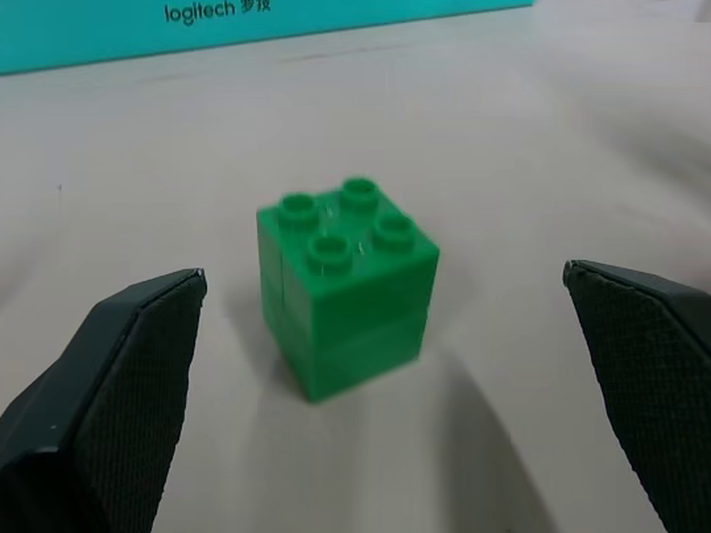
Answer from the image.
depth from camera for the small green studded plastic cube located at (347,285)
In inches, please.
~4.0 inches
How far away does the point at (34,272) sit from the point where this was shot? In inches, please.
~5.6 inches
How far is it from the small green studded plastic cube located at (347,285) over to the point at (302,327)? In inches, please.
~0.6 inches
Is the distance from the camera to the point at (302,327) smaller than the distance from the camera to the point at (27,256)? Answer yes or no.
Yes
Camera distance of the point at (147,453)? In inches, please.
~2.8 inches
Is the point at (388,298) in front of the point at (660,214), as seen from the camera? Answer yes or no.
Yes
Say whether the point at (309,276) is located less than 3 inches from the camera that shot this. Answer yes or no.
No
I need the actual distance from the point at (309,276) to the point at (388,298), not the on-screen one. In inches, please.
~0.7 inches
